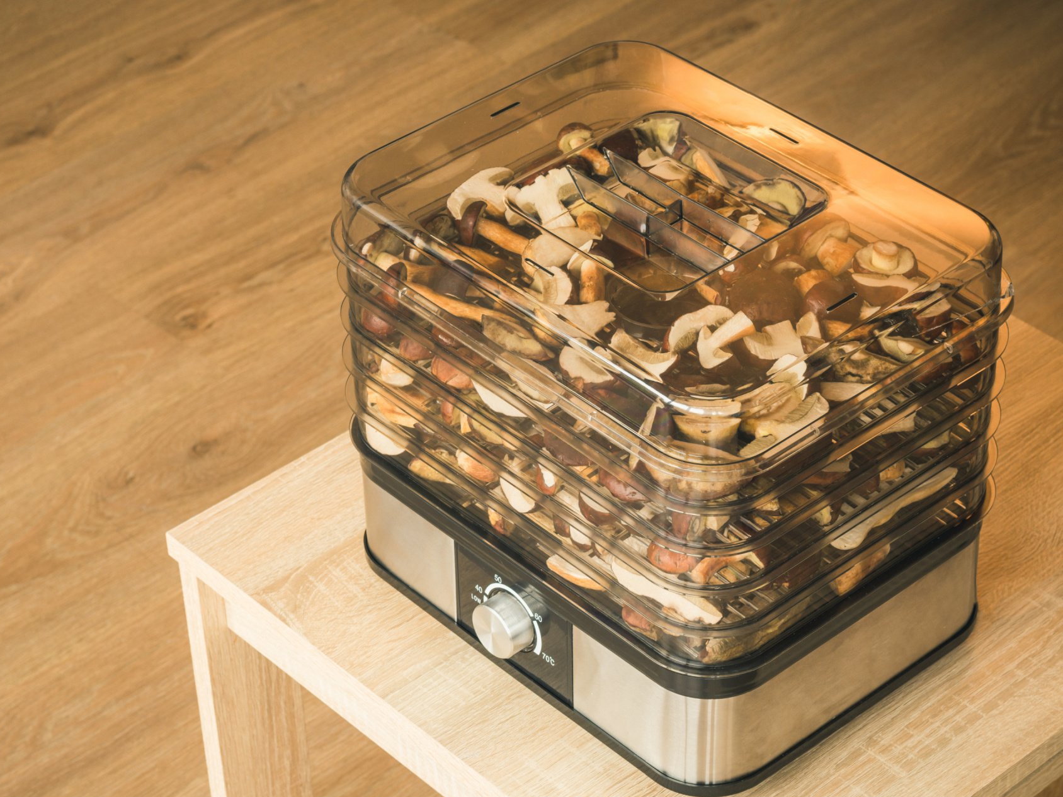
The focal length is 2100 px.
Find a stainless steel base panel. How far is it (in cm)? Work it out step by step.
Position in the image: (706, 720)
Edge pixels: (374, 554), (953, 634)
Apparent size = sqrt((953 - 374)^2 + (634 - 554)^2) = 585 px
Real size: about 34.0 cm
Distance from the camera = focal length * real size / apparent size = 2100 * 34.0 / 585 = 122.1 cm
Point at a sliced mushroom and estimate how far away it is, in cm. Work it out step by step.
Position in the image: (893, 508)
Edge pixels: (834, 546), (956, 468)
Apparent size = sqrt((956 - 834)^2 + (546 - 468)^2) = 145 px
Real size: about 8.2 cm
Distance from the camera = focal length * real size / apparent size = 2100 * 8.2 / 145 = 118.8 cm
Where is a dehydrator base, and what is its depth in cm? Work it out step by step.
Position in the image: (626, 750)
Edge pixels: (369, 564), (943, 655)
Apparent size = sqrt((943 - 369)^2 + (655 - 564)^2) = 581 px
Real size: about 34.4 cm
Distance from the camera = focal length * real size / apparent size = 2100 * 34.4 / 581 = 124.3 cm
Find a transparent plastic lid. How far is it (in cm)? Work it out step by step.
Position in the image: (675, 249)
Edge pixels: (342, 184), (1002, 315)
Apparent size = sqrt((1002 - 342)^2 + (315 - 184)^2) = 673 px
Real size: about 38.3 cm
Distance from the camera = focal length * real size / apparent size = 2100 * 38.3 / 673 = 119.5 cm
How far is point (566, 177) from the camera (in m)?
1.25
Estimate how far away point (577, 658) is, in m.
1.24
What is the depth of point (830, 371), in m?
1.12
